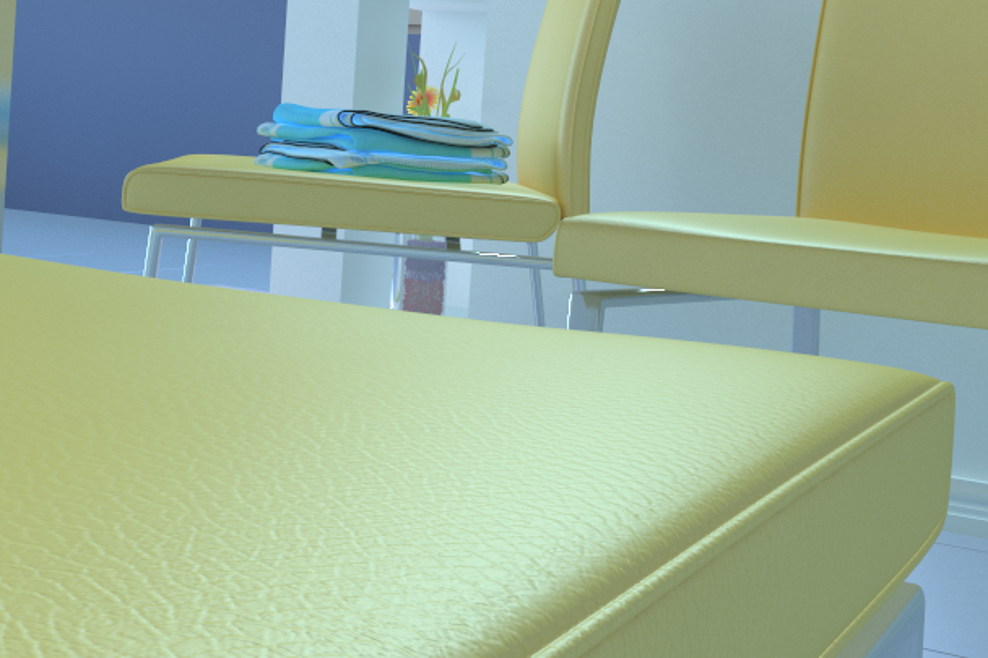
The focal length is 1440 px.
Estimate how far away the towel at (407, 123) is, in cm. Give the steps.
Edges: (274, 110), (510, 138)
True size ≈ 24.2 cm
Apparent size = √((510 − 274)² + (138 − 110)²) = 238 px
Distance = focal length × true size / apparent size = 1440 × 24.2 / 238 = 146.4 cm
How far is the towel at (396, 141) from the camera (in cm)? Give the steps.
Edges: (258, 131), (508, 149)
True size ≈ 25.6 cm
Apparent size = √((508 − 258)² + (149 − 131)²) = 251 px
Distance = focal length × true size / apparent size = 1440 × 25.6 / 251 = 146.9 cm
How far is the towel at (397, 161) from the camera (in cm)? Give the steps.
Edges: (259, 154), (505, 174)
True size ≈ 25.0 cm
Apparent size = √((505 − 259)² + (174 − 154)²) = 247 px
Distance = focal length × true size / apparent size = 1440 × 25.0 / 247 = 145.7 cm
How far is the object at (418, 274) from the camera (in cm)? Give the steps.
Edges: (423, 70), (410, 311)
True size ≈ 39.6 cm
Apparent size = √((423 − 410)² + (311 − 70)²) = 241 px
Distance = focal length × true size / apparent size = 1440 × 39.6 / 241 = 236.6 cm
